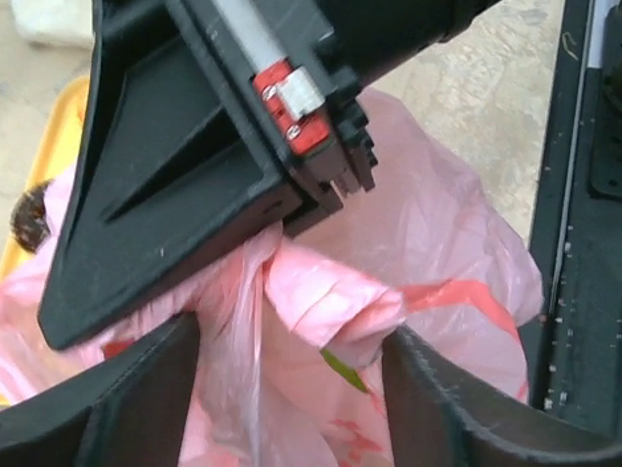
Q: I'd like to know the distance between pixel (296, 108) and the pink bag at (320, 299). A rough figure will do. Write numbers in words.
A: Four centimetres
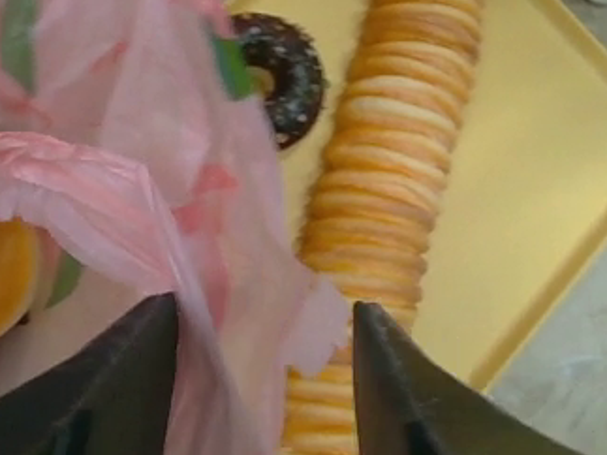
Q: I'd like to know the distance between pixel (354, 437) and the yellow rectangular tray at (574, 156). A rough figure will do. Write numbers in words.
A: Nineteen centimetres
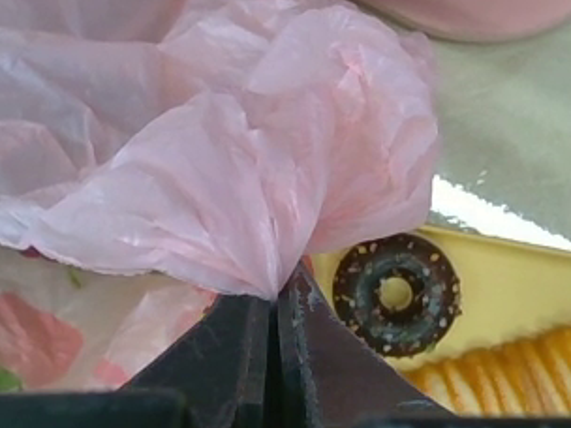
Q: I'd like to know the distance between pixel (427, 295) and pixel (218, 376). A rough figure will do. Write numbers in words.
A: Thirty-one centimetres
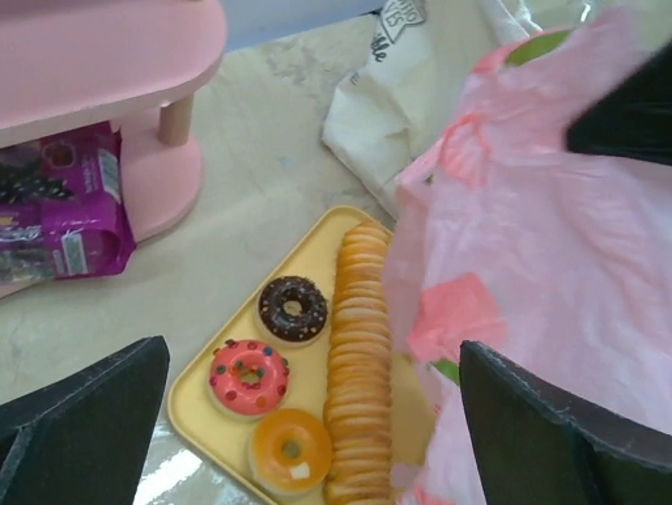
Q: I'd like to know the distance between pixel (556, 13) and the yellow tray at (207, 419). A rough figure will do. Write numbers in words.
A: Sixty-two centimetres
